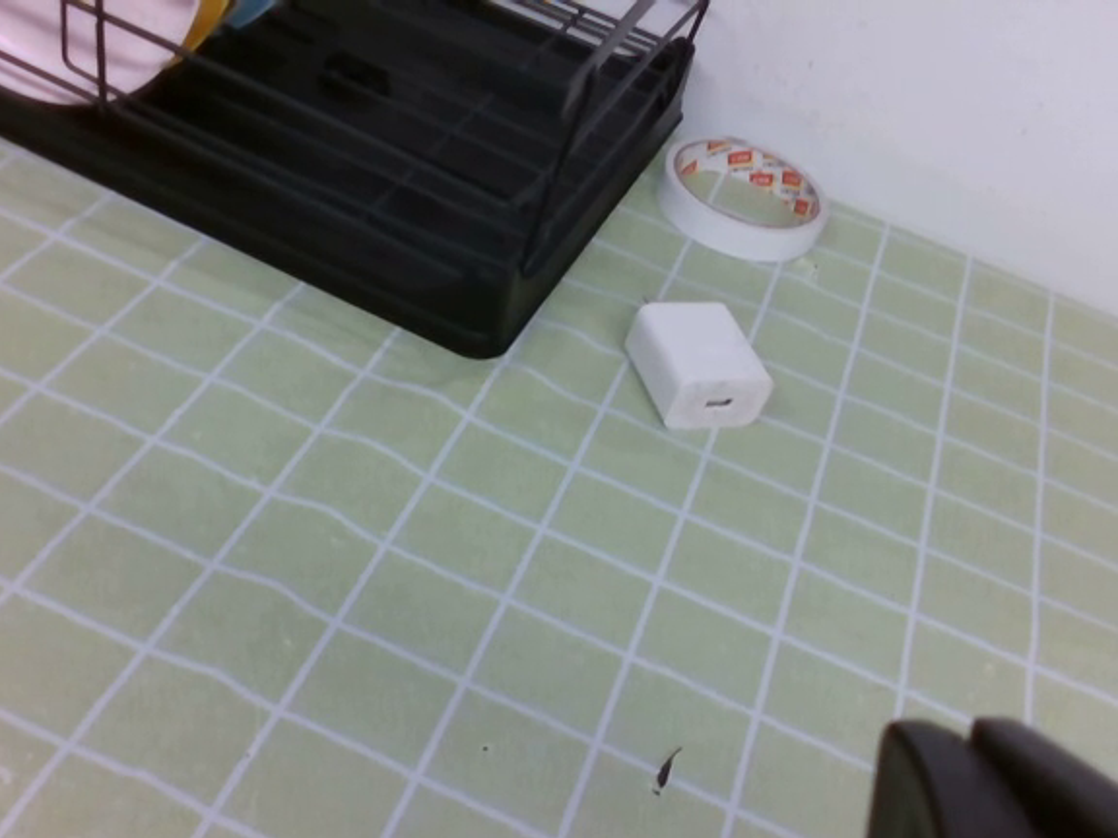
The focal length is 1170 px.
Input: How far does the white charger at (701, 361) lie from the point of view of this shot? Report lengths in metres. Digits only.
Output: 0.502
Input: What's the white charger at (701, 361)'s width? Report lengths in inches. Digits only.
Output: 1.9
